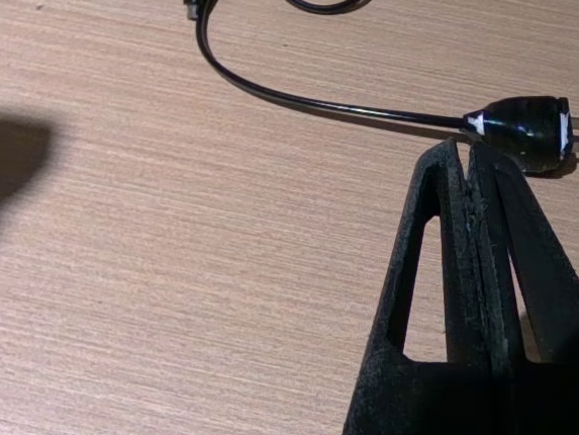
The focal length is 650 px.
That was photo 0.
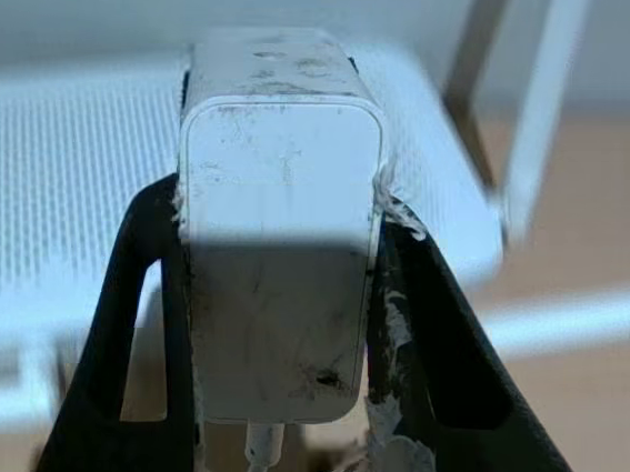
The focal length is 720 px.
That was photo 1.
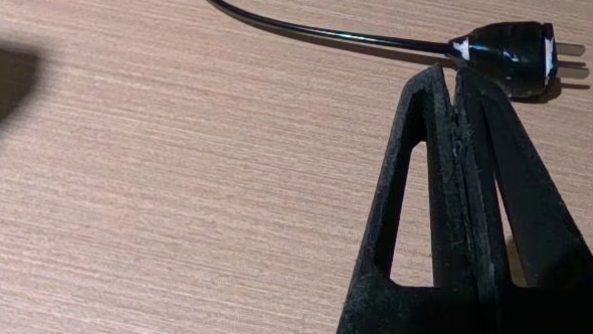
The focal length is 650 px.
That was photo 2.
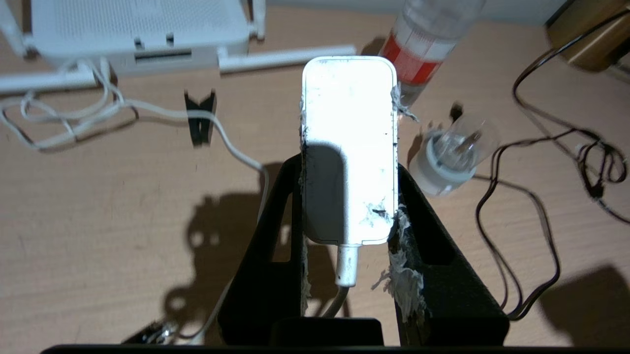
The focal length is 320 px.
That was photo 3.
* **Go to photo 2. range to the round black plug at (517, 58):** 23.4 cm
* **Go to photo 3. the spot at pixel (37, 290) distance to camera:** 28.1 cm
